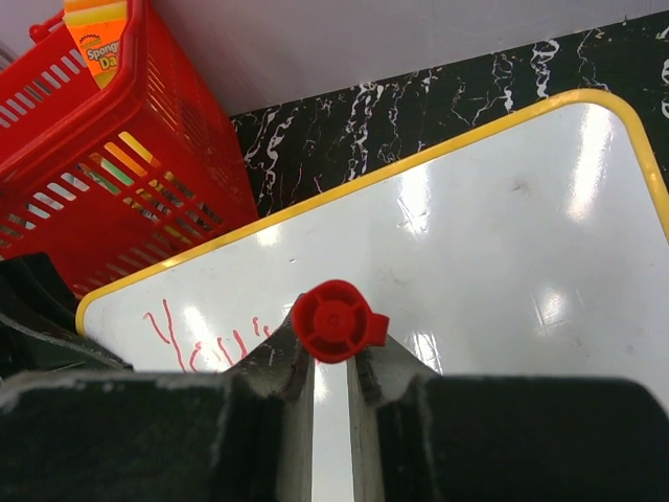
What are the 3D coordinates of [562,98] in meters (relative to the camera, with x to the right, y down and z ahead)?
(0.105, -0.073, 0.189)

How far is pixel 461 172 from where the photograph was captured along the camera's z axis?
0.669 ft

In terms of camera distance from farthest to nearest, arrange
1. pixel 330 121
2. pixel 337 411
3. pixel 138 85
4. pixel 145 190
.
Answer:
pixel 330 121 > pixel 145 190 > pixel 138 85 > pixel 337 411

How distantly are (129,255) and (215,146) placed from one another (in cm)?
15.3

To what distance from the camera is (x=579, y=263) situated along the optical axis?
18.5 cm

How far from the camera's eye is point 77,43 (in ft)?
1.485

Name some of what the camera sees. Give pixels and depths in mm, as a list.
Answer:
- whiteboard [502,241]: 196 mm
- marker [337,320]: 83 mm

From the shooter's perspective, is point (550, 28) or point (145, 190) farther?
point (550, 28)

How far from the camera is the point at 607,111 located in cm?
18.3

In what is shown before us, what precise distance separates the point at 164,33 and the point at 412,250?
0.459m

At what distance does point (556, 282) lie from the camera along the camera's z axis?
0.188 metres

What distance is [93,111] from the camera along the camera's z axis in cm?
28.7

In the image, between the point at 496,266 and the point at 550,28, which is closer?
the point at 496,266

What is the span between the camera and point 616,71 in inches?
15.64

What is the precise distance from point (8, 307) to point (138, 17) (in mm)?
263

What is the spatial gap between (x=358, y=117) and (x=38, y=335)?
0.419 m

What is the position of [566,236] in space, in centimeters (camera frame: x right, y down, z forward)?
(10.5, -0.9, 18.7)

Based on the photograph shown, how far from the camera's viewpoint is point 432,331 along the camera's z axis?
206 millimetres
